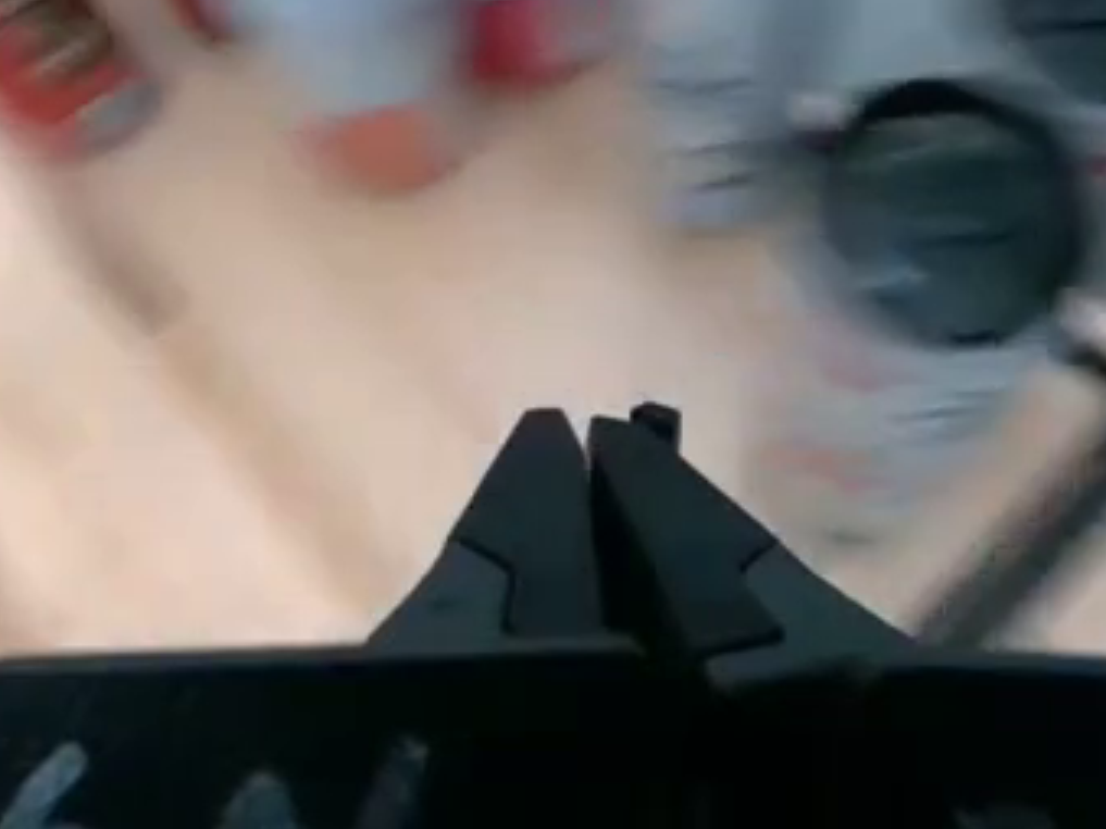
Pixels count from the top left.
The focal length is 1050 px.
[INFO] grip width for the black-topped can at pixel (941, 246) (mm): 40
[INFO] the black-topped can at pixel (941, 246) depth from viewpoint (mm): 173
